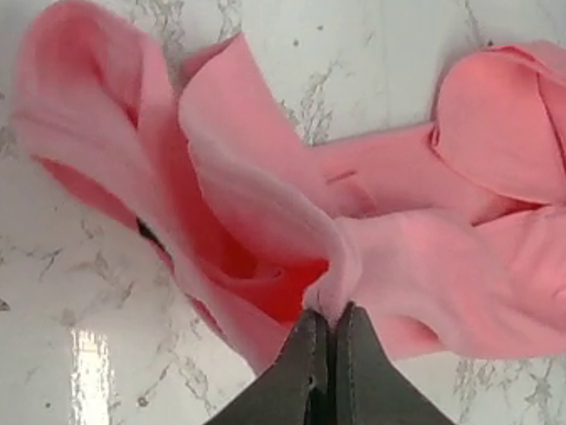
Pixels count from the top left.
1. How much distance separates the camera from the point at 454,141 (cm)? Answer in a sentence.
From the lens, the point at 454,141 is about 44.7 centimetres away.
2. Roughly how far is the point at 346,31 from the point at 551,212 in the actual scene (cm)? Answer in a sentence.
Between the point at 346,31 and the point at 551,212, the distance is 19.0 centimetres.
3. How far is the point at 533,94 away from the point at 454,141 (cm)? Answer in a sentence.
The straight-line distance between the point at 533,94 and the point at 454,141 is 7.7 centimetres.
4. Determine the additional camera distance of the point at 304,14 over the point at 41,62. (in cm) Answer in a sentence.
Seen from the camera, the point at 304,14 lies further off than the point at 41,62 by about 11.0 centimetres.
